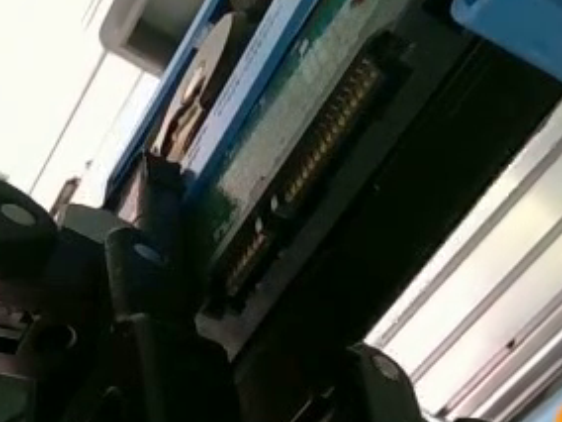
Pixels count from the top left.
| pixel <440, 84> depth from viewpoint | 0.110m. |
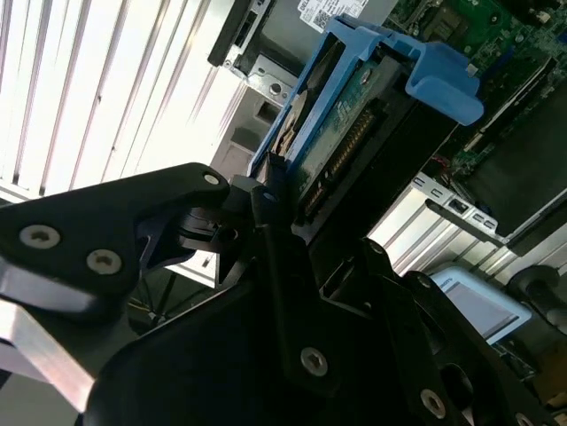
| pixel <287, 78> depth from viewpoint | 0.278m. |
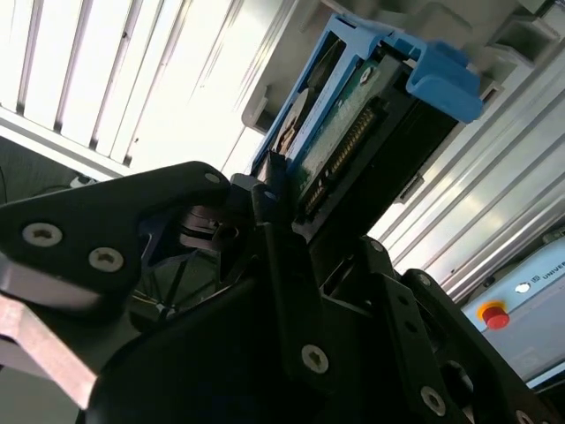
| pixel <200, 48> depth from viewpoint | 0.338m. |
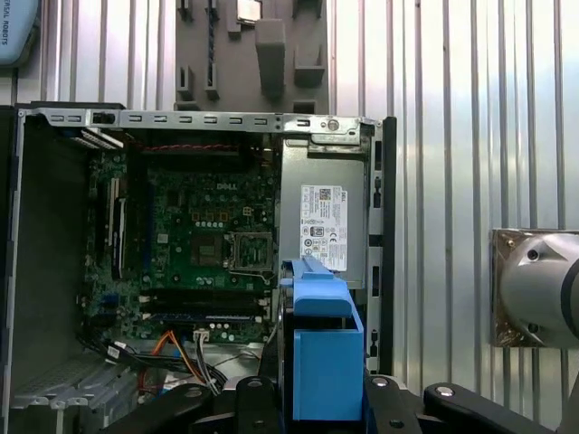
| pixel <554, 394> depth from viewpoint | 0.483m. |
